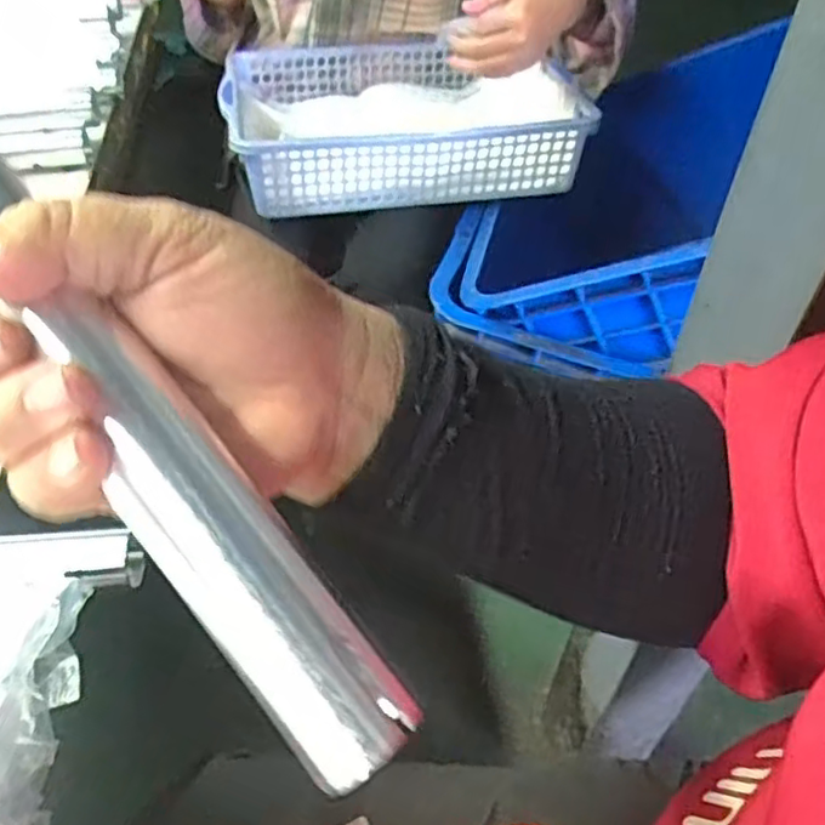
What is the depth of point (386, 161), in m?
0.789
